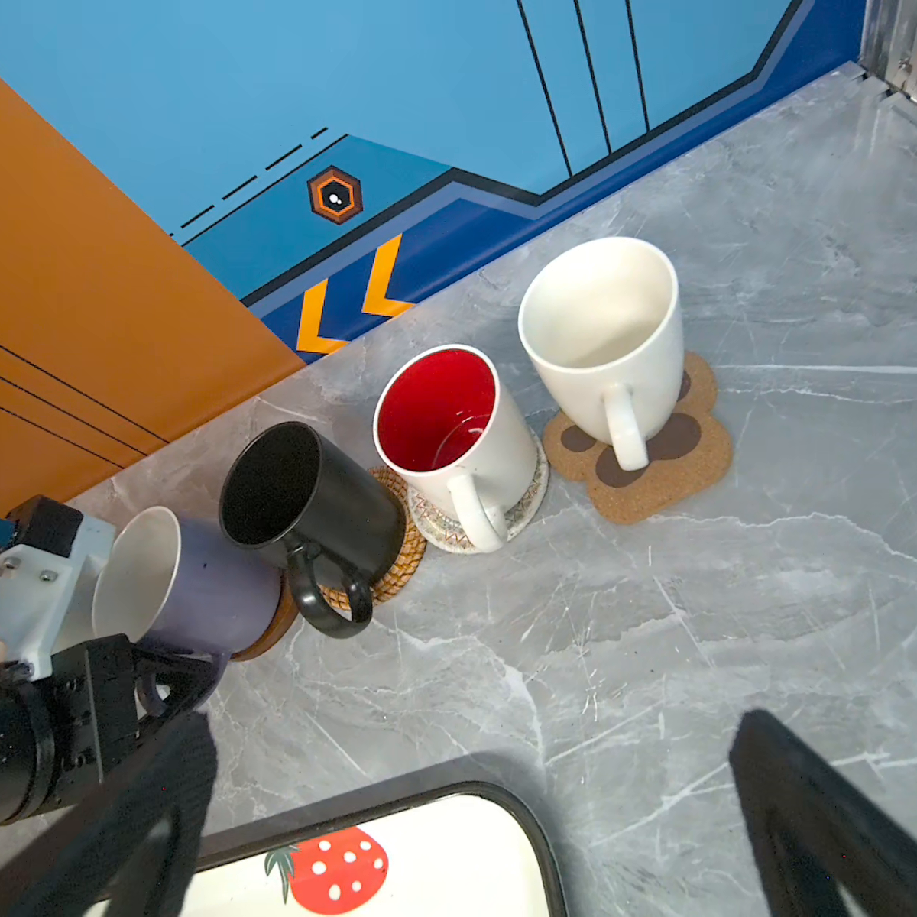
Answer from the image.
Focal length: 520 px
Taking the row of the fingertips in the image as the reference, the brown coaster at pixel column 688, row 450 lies above it.
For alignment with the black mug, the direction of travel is left.
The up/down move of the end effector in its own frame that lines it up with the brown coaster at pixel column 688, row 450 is 2in down.
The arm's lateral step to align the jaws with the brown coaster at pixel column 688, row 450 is 5in to the right.
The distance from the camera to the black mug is 12in.
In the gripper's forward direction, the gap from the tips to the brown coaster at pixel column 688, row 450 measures 9in.
